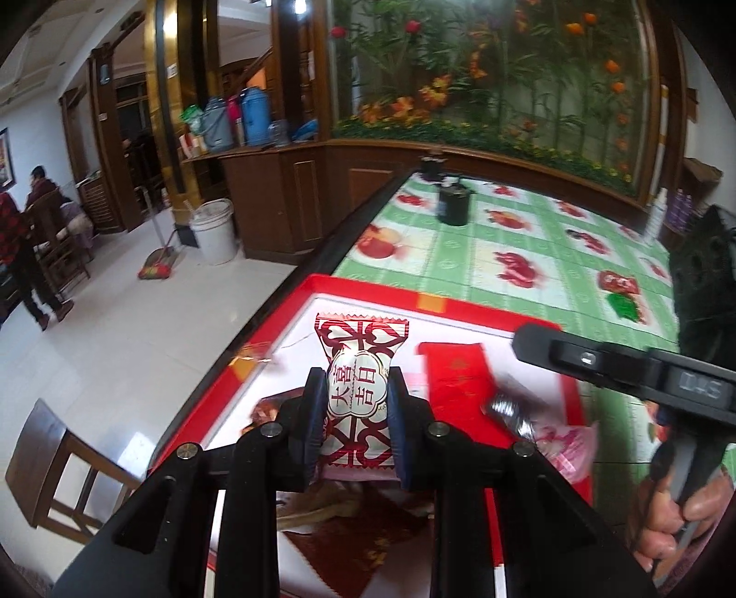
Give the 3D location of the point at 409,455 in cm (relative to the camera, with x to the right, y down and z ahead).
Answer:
(1.6, 4.4, 7.2)

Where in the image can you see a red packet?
(619, 281)

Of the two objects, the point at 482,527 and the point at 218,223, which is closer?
the point at 482,527

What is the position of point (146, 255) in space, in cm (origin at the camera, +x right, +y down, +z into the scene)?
(-185.8, -41.1, 202.8)

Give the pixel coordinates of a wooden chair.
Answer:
(60,474)

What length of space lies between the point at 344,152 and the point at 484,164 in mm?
704

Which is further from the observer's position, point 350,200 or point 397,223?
point 350,200

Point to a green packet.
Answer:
[623,306]

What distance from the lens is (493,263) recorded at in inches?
13.94

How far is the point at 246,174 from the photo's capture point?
1.423 m

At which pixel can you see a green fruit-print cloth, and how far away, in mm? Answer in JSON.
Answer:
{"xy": [529, 258], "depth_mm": 367}

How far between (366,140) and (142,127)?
3731 mm

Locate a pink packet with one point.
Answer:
[568, 442]

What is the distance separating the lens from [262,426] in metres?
0.079

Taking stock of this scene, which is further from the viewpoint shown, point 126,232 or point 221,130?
point 126,232

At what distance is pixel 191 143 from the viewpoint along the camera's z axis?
1.427 meters

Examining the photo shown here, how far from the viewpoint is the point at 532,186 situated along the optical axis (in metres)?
1.090

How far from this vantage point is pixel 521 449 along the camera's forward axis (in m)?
0.064

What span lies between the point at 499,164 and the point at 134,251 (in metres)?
3.032

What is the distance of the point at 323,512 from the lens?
0.111 metres

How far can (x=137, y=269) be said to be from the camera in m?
1.867

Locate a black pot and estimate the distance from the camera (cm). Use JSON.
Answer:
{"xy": [453, 205], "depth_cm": 42.3}

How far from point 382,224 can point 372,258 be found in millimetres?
103
